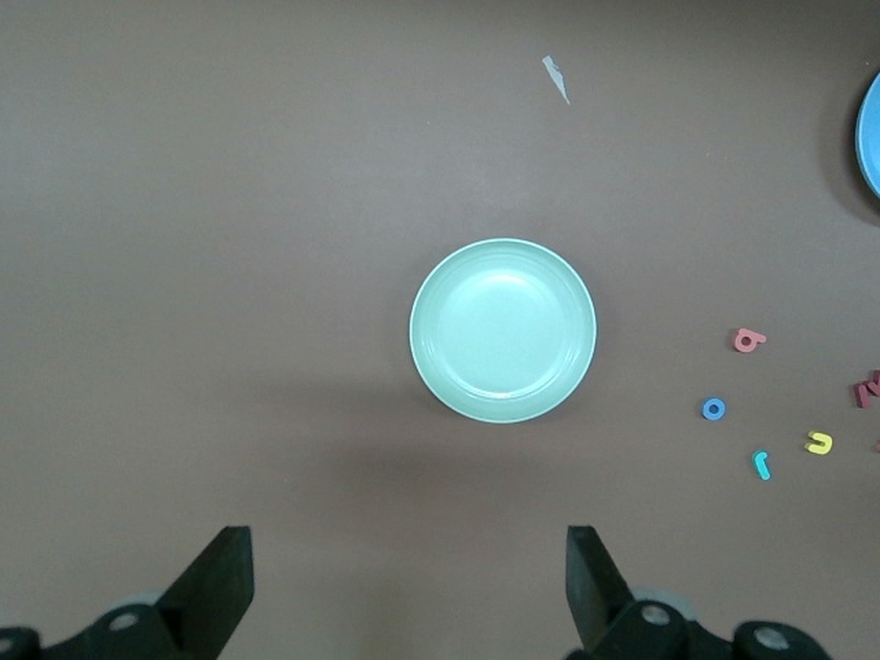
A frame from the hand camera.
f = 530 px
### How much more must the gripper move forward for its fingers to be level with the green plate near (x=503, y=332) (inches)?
17 inches

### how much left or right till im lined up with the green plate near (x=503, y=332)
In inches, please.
Right by 3 inches

